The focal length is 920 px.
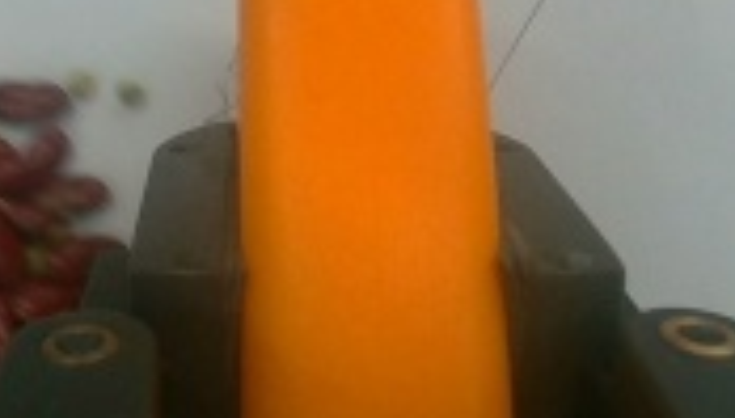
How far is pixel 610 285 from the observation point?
0.077 metres

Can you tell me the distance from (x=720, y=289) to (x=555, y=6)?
2.49 inches

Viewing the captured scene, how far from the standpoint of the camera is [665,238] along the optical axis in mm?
181

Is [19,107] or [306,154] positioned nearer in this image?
[306,154]

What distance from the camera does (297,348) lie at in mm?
67

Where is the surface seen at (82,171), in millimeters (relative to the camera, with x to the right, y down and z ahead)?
(-53, -7, 166)

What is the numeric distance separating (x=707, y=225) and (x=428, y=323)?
13.0 cm

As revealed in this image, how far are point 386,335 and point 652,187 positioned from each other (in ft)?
0.421

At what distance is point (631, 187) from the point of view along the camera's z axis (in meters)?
0.182

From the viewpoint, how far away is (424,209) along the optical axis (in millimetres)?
67

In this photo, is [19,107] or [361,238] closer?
[361,238]

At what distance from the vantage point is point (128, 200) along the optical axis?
16.6cm

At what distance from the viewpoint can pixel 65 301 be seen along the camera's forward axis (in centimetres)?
15.6

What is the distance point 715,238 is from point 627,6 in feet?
0.162

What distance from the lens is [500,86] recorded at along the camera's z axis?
7.22 inches

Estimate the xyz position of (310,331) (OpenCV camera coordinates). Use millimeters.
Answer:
(-4, 9, 67)

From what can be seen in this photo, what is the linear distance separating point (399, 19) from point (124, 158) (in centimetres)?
10.9

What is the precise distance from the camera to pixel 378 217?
6.6cm

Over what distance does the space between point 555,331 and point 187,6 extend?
0.123m

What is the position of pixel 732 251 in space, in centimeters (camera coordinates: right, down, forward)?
(6.9, 0.8, 18.2)
